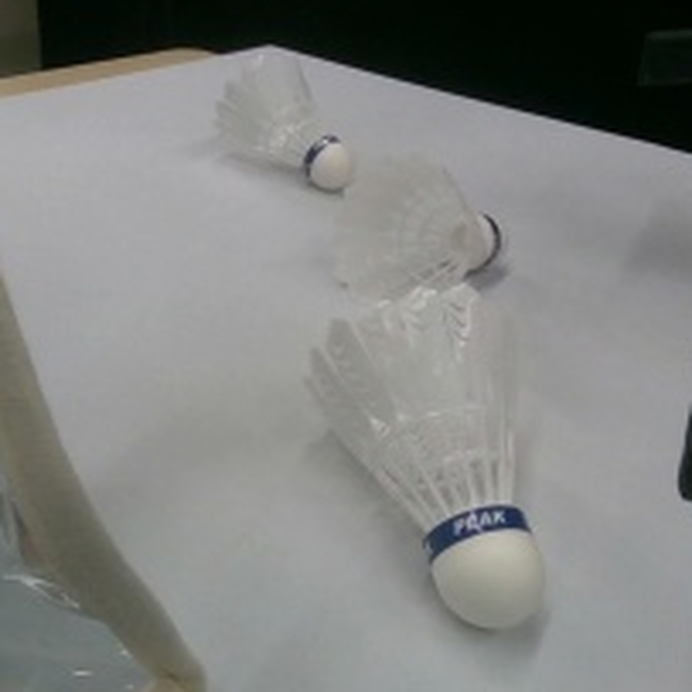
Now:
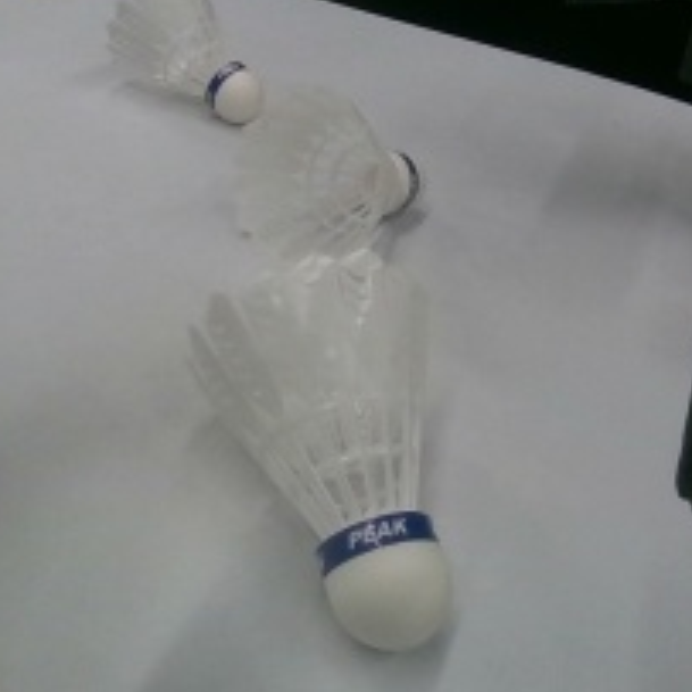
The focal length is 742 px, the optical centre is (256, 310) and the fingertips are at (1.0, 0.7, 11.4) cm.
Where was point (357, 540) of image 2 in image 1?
[461, 526]
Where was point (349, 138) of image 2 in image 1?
[438, 200]
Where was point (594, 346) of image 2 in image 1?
[674, 389]
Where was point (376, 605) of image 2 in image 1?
[477, 585]
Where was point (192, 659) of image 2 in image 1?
[317, 628]
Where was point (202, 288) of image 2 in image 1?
[312, 325]
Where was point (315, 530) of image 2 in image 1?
[421, 524]
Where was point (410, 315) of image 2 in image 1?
[504, 342]
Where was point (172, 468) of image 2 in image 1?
[290, 475]
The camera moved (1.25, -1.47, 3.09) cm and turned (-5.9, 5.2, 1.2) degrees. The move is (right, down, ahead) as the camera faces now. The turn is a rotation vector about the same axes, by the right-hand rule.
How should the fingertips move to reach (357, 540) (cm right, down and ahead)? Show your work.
In image 1: (461, 526)
Lens distortion: small
Without the rotation = (461, 526) rotated by (5.9, -5.2, -1.2) degrees = (390, 438)
Disparity in y = 438 − 540 = -102 px
Pixels from centre = 438 − 310 = 128 px
Depth = (focal length × move down − pixels from centre × move ahead) ÷ disparity = (742 × (-1.47) − 128 × 3.09) ÷ (-102) = (-1090.74 − 395.52) ÷ (-102) = -1486.26 ÷ (-102) = 14.6 cm
Right of the camera = (x − centre x) × depth ÷ focal length = (357 − 256) × 14.6 ÷ 742 = 2.0 cm
Down from the camera = (y − centre y) × depth ÷ focal length = (540 − 310) × 14.6 ÷ 742 = 4.5 cm
From the fingertips = (right, down, depth) − fingertips = (2.0, 4.5, 14.6) − (1.0, 0.7, 11.4) = (1.0, 3.8, 3.2) cm
Between the fingers? no
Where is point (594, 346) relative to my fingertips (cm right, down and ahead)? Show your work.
In image 1: (674, 389)
Lens distortion: small
Without the rotation = (674, 389) rotated by (5.9, -5.2, -1.2) degrees = (588, 303)
Disparity in y = 303 − 346 = -43 px
Pixels from centre = 303 − 310 = -7 px
Depth = (focal length × move down − pixels from centre × move ahead) ÷ disparity = (742 × (-1.47) − (-7) × 3.09) ÷ (-43) = (-1090.74 − (-21.63)) ÷ (-43) = -1069.11 ÷ (-43) = 24.9 cm
Right of the camera = (x − centre x) × depth ÷ focal length = (594 − 256) × 24.9 ÷ 742 = 11.3 cm
Down from the camera = (y − centre y) × depth ÷ focal length = (346 − 310) × 24.9 ÷ 742 = 1.2 cm
From the fingertips = (right, down, depth) − fingertips = (11.3, 1.2, 24.9) − (1.0, 0.7, 11.4) = (10.3, 0.5, 13.5) cm
Between the fingers? no
